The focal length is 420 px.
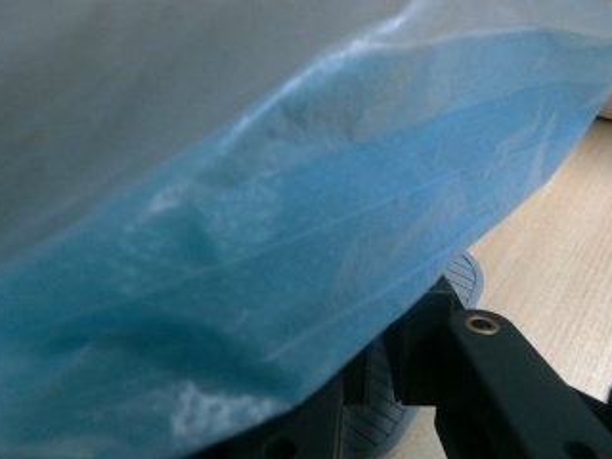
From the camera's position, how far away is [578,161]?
18.3 cm

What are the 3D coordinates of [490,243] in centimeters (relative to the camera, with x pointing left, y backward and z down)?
(-7.2, -15.8, 0.6)

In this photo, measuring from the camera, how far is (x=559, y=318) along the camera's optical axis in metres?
0.14

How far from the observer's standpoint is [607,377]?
0.12m

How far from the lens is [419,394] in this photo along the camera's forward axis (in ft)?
0.26

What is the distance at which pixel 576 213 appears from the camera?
0.16 metres

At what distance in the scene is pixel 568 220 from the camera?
6.36 inches

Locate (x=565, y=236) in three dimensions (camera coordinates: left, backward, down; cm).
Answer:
(-10.2, -15.7, 0.3)

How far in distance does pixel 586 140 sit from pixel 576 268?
0.08m

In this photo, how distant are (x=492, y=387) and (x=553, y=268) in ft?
0.38

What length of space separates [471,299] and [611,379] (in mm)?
47

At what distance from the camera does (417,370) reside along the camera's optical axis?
79mm

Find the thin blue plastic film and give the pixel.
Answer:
[291,249]

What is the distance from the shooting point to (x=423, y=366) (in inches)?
3.09
